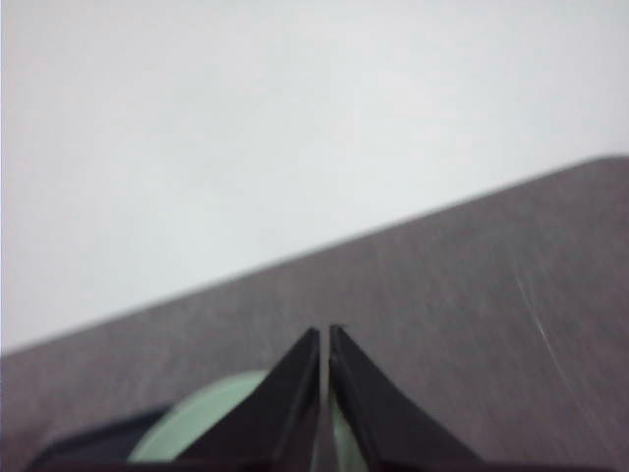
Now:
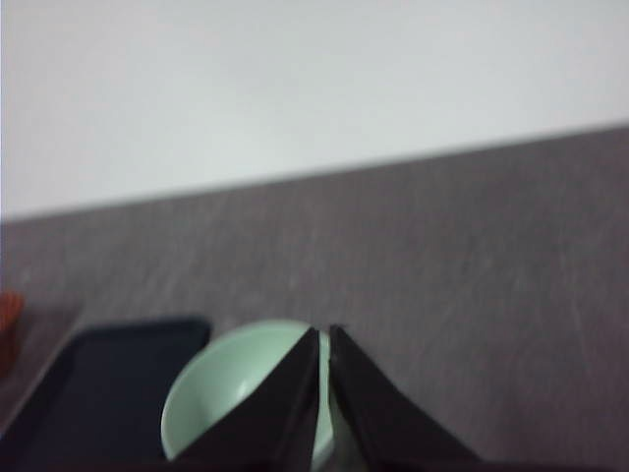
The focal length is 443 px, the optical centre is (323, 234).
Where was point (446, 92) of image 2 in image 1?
[390, 168]
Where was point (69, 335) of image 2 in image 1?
[37, 451]
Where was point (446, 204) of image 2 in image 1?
[407, 261]
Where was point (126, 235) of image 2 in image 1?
[101, 350]
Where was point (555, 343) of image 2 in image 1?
[524, 354]
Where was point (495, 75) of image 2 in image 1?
[429, 146]
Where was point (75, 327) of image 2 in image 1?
[43, 443]
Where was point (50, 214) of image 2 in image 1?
[29, 348]
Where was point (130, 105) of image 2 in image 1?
[103, 225]
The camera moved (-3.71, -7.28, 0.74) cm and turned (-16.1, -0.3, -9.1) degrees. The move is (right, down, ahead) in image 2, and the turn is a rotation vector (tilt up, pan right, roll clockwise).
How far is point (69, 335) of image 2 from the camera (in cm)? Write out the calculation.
In image 1: (37, 451)
Lens distortion: small
Corrected for the turn = (37, 451) rotated by (16.1, 0.3, 9.1) degrees = (43, 270)
Disparity in y = 270 - 335 = -65 px
Pixels from centre = 270 - 234 = 36 px
Depth = (focal length · move down - pixels from centre · move ahead) / disparity = (443 · (-7.28) - 36 · 0.74) / (-65) = (-3225.04 - 26.64) / (-65) = -3251.68 / (-65) = 50.0 cm
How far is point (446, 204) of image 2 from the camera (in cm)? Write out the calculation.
In image 1: (407, 261)
Lens distortion: small
Corrected for the turn = (407, 261) rotated by (16.1, 0.3, 9.1) degrees = (416, 149)
Disparity in y = 149 - 204 = -55 px
Pixels from centre = 149 - 234 = -85 px
Depth = (focal length · move down - pixels from centre · move ahead) / disparity = (443 · (-7.28) - (-85) · 0.74) / (-55) = (-3225.04 - (-62.9)) / (-55) = -3162.14 / (-55) = 57.5 cm
